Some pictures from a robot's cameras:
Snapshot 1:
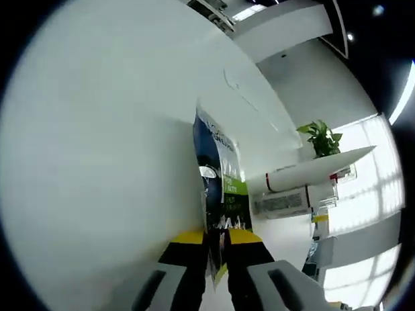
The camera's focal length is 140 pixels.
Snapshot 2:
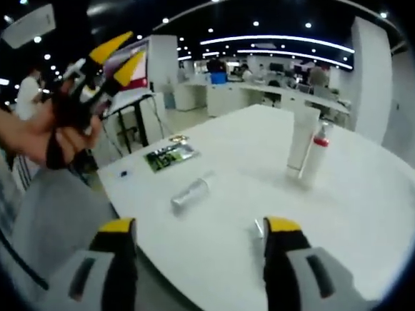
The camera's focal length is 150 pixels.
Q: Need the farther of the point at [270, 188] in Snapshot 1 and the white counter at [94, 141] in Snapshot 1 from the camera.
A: The point at [270, 188] in Snapshot 1.
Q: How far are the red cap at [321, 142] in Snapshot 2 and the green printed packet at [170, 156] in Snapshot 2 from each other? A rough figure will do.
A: About 16 inches.
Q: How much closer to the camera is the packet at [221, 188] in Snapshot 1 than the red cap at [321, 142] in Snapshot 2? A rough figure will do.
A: 5 inches.
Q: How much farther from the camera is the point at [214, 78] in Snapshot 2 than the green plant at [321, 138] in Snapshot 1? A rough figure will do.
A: 83 inches.
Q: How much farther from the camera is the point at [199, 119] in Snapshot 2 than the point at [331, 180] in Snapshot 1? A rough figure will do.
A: 118 inches.
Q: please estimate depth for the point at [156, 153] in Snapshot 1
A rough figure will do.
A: About 4 inches.
